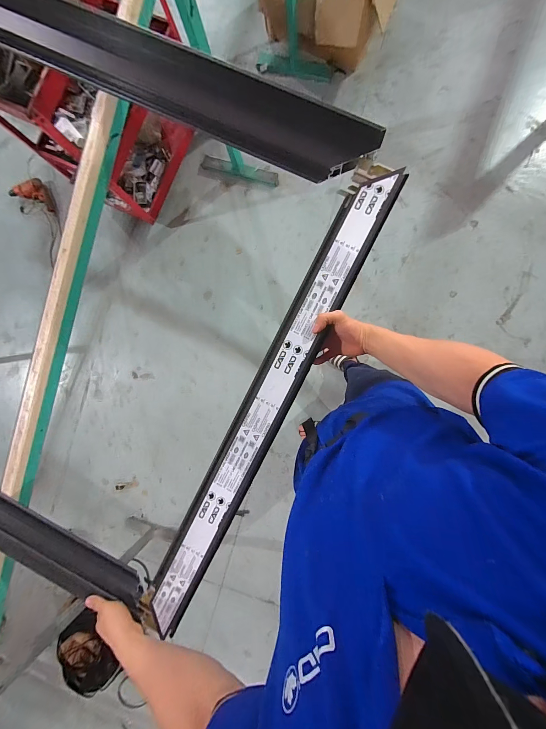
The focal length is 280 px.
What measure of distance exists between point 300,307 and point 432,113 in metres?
1.617

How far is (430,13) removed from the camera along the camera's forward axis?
1277mm

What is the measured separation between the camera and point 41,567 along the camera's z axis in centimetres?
62.5

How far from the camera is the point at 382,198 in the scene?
1.717 feet

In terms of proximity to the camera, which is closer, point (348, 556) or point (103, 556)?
point (348, 556)

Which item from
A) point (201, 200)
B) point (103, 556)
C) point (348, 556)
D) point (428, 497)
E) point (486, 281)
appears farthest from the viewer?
point (201, 200)

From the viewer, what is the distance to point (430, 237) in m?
1.371

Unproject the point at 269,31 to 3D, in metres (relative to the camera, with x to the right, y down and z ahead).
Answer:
(-0.013, -1.693, 1.458)

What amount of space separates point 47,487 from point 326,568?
1.880m

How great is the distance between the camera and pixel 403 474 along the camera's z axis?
11.88 inches

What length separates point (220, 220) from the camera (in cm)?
147.9

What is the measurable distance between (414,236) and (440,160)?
42.9 cm

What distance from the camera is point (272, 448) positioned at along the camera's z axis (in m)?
1.473

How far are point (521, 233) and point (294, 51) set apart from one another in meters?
1.396

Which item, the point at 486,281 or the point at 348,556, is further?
the point at 486,281

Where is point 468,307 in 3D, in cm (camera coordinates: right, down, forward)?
(96.1, -27.7, 136.0)

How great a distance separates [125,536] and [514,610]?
5.952 ft

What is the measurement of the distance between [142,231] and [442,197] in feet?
4.945

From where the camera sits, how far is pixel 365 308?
1.409 meters

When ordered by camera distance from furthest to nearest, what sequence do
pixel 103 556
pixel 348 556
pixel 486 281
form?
1. pixel 486 281
2. pixel 103 556
3. pixel 348 556

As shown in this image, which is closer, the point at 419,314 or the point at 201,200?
the point at 419,314

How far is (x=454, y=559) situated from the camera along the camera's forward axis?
0.638ft

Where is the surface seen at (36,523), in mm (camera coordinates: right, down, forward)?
(-527, 354, 638)
